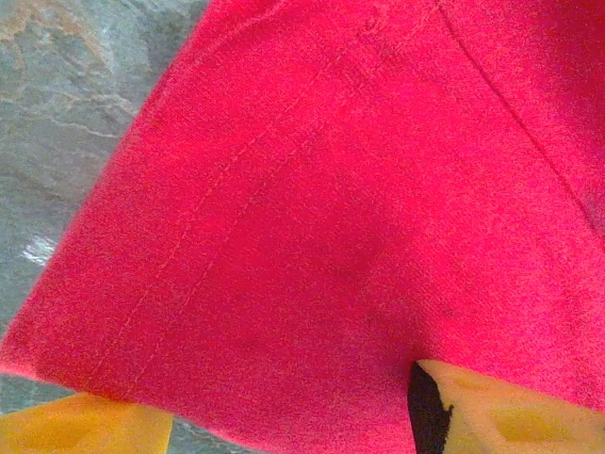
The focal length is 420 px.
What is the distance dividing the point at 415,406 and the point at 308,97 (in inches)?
2.68

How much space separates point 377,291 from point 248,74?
5.4 cm

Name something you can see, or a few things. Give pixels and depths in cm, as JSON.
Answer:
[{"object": "t-shirt", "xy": [353, 206], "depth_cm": 8.9}]

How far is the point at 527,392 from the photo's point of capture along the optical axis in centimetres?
7.5

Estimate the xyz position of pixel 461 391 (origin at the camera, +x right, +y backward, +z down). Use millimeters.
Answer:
(29, -77, 30)

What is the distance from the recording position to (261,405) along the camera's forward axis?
0.326 feet

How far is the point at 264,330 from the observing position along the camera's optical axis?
3.73 inches

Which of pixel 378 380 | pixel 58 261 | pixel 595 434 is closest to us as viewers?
pixel 595 434

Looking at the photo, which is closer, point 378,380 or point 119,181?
point 119,181

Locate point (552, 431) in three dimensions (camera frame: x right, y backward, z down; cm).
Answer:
(4.0, -6.8, 3.3)

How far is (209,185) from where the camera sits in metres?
0.082

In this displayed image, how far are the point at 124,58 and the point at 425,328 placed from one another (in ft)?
0.284

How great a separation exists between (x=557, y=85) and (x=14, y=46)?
0.105 m

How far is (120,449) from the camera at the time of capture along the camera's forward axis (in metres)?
0.067

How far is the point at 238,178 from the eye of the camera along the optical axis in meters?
0.083

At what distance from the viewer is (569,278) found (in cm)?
10.3

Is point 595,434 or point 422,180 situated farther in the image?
point 422,180

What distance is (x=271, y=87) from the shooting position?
7.9 cm
